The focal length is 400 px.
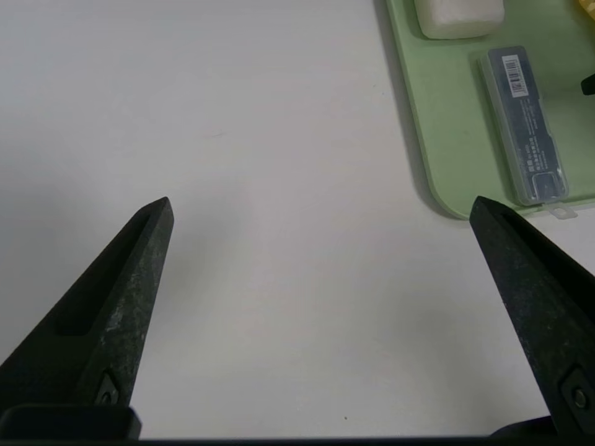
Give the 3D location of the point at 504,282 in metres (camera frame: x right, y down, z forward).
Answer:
(0.055, 0.016, 0.107)

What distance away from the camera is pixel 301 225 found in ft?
0.96

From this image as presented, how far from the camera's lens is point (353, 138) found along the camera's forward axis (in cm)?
30.6

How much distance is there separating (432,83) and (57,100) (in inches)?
11.30

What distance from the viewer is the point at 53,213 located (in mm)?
275

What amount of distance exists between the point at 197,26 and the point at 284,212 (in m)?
0.16

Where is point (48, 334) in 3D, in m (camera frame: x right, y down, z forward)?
(-0.046, 0.021, 0.072)

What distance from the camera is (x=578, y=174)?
0.32m

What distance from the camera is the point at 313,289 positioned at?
28.5 centimetres

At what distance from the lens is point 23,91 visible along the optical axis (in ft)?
0.94

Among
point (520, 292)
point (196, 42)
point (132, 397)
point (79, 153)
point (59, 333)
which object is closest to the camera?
point (59, 333)

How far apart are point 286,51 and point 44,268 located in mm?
238

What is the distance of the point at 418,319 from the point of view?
11.35 inches

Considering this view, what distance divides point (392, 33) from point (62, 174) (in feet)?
0.91

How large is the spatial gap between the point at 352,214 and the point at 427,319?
93mm

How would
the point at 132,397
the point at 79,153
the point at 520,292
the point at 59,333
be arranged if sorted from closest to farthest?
the point at 59,333 < the point at 520,292 < the point at 132,397 < the point at 79,153

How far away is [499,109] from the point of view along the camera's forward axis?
308mm

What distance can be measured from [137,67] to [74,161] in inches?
3.36

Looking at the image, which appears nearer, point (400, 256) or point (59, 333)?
point (59, 333)

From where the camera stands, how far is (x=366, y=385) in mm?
277

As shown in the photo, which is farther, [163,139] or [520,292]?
[163,139]

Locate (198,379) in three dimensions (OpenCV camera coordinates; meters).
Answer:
(-0.067, 0.105, 0.267)
